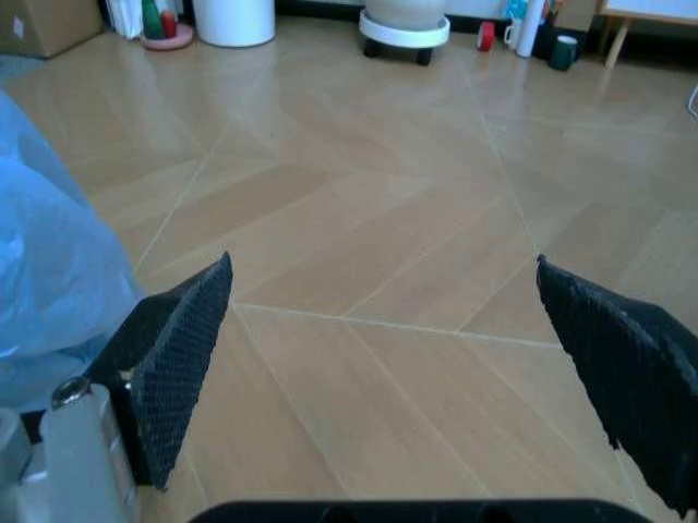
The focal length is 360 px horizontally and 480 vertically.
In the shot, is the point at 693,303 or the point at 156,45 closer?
the point at 693,303

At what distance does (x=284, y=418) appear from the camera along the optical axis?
0.510 meters

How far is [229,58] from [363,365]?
1222 millimetres

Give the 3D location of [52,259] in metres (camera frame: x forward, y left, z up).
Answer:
(0.229, 0.195, 0.000)

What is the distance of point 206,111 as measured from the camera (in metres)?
1.108

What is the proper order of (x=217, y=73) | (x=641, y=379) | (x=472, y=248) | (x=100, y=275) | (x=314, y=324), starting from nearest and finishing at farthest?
(x=641, y=379), (x=100, y=275), (x=314, y=324), (x=472, y=248), (x=217, y=73)

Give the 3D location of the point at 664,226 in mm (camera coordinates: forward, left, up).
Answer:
(869, -792, 64)

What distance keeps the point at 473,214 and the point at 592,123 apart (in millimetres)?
738

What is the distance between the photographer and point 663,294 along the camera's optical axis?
2.357 feet

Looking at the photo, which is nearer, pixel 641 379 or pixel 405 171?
pixel 641 379

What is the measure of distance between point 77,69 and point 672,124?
216.8 centimetres

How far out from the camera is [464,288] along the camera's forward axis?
0.693 meters

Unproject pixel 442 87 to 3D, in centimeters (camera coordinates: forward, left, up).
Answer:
(135.5, -36.6, 50.1)

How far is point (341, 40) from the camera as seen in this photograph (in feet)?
5.422

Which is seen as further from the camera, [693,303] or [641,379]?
[693,303]

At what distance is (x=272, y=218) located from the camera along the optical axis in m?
0.792

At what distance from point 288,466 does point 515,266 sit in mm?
550

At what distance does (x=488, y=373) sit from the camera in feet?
1.894

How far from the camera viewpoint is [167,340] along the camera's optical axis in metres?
0.076

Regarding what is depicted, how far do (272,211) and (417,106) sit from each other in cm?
66.7

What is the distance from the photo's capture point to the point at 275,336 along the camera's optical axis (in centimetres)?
59.7

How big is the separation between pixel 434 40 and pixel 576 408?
1.229 m

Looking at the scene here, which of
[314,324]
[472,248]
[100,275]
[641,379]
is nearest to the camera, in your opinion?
[641,379]
